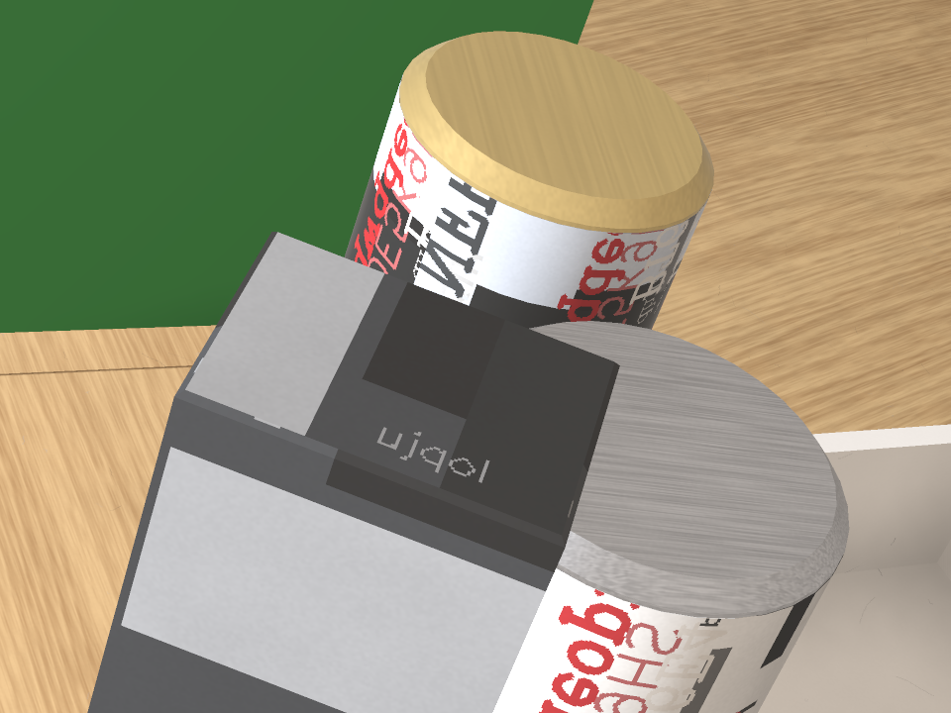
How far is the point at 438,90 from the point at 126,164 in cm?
46.3

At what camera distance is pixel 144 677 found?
0.840 ft

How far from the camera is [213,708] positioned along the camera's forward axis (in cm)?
25.6

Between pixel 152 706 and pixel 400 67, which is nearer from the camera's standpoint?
pixel 152 706

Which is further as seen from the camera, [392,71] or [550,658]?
[392,71]

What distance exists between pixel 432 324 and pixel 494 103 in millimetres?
181

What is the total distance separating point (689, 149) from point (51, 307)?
0.507 meters

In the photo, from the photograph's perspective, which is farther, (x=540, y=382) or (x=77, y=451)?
(x=77, y=451)

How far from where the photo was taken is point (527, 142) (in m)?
0.421

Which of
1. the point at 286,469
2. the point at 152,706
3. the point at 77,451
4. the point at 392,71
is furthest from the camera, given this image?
the point at 392,71

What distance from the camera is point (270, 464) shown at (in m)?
0.234

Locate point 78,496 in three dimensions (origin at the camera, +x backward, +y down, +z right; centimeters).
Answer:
(-48.7, 3.1, -8.9)

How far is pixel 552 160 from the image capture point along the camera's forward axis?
418 millimetres

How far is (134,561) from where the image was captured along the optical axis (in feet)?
0.808

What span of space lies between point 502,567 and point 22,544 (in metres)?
0.257

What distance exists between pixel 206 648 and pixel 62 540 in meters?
0.232

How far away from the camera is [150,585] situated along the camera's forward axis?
248mm

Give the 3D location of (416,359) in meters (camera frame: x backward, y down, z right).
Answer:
(-0.248, 0.000, -0.007)

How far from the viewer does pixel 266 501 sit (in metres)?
0.237

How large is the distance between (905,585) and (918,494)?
3.4cm

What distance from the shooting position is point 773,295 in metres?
2.883

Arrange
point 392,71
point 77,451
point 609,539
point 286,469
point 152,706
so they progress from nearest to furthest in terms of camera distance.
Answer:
point 286,469, point 152,706, point 609,539, point 77,451, point 392,71

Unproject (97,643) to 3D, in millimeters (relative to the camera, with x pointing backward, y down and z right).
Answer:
(-455, 60, -79)
